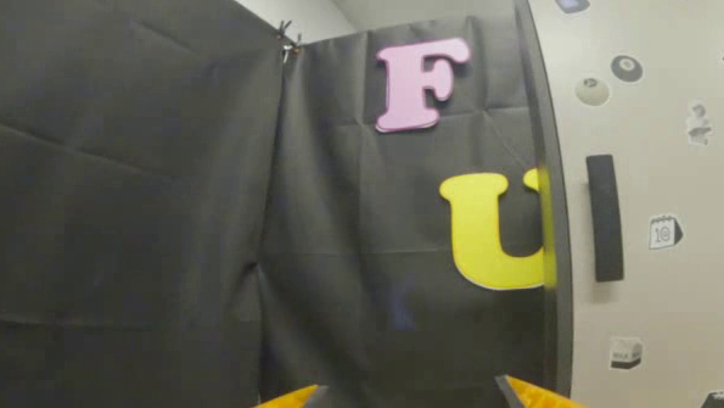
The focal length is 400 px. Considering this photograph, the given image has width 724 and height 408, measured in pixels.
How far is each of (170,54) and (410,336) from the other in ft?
3.462

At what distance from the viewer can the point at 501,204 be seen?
91.3cm

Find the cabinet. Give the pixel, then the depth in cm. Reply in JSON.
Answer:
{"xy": [695, 234], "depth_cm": 32.4}

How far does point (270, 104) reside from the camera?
4.114 feet

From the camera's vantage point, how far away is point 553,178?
416 millimetres

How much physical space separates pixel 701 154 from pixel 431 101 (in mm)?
837

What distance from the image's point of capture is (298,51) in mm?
1371

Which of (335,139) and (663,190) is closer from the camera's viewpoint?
(663,190)

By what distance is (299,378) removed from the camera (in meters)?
0.955

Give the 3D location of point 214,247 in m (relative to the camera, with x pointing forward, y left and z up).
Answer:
(0.949, 0.382, -0.129)

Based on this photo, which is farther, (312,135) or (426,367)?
(312,135)

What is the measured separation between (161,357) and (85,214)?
1.264 ft

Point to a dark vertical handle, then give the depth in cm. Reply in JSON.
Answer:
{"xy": [602, 217], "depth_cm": 36.9}

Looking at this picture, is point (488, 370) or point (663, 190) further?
point (488, 370)

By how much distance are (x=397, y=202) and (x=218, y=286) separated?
0.530 meters

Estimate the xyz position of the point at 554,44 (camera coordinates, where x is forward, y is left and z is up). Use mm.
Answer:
(440, -256, 247)

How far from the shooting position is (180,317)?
0.812 m

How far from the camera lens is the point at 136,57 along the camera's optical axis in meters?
0.806

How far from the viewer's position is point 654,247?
345 mm
